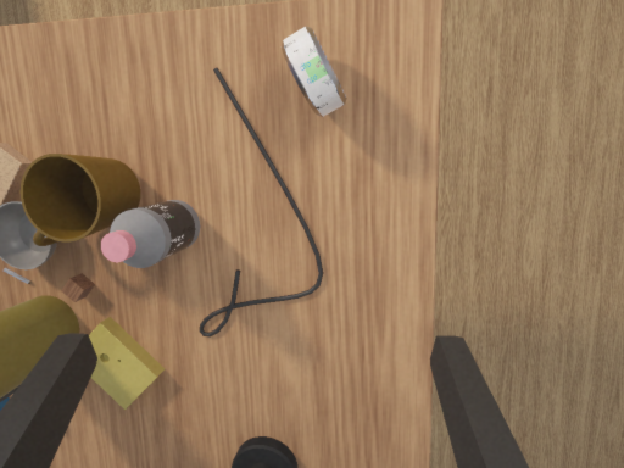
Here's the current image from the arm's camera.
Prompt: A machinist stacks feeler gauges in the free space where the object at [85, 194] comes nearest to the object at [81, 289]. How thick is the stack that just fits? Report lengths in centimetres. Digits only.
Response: 5.4

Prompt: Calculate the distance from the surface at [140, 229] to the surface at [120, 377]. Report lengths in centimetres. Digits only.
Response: 25.8

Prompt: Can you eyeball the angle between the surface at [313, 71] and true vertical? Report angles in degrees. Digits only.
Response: 80

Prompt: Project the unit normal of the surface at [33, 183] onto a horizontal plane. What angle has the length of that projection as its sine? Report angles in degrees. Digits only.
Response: 86

